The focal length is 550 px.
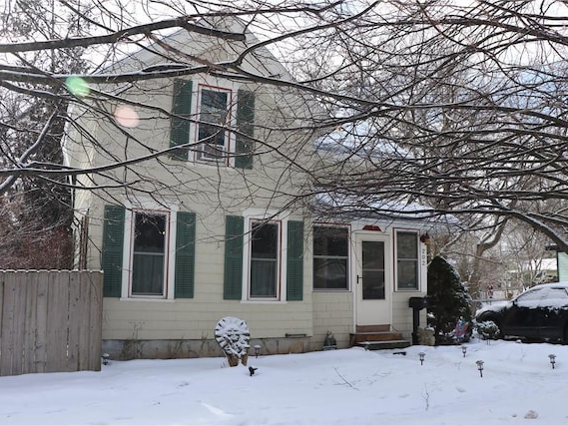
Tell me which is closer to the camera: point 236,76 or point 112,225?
point 236,76

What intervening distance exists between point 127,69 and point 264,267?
16.1 feet

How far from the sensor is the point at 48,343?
8.56 metres

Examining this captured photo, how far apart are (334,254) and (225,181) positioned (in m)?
3.11

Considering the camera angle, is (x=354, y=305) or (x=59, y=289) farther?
(x=354, y=305)

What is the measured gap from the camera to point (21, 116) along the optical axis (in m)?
8.12

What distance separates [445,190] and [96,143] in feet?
13.5

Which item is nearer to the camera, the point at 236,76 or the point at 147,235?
the point at 236,76

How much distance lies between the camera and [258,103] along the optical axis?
10978 mm

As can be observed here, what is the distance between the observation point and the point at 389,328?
12605 millimetres

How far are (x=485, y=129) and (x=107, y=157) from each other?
5.99 metres

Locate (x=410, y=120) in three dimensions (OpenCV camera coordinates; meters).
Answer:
(1.49, -1.09, 6.50)

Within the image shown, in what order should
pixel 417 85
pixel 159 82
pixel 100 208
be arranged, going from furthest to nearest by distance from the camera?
pixel 100 208 → pixel 159 82 → pixel 417 85

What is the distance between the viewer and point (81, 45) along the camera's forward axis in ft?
13.8

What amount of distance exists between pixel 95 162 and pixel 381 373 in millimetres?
6115

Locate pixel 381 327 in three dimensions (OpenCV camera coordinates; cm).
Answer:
(221, 260, 1251)

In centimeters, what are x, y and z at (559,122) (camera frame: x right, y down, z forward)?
(253, -83, 505)

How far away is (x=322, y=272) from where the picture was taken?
479 inches

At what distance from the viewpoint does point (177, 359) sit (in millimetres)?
10078

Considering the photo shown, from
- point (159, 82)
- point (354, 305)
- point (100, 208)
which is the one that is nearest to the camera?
point (159, 82)

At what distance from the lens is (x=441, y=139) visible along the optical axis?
6099 millimetres

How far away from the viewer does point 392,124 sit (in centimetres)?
600

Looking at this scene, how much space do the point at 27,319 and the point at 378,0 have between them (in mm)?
7025
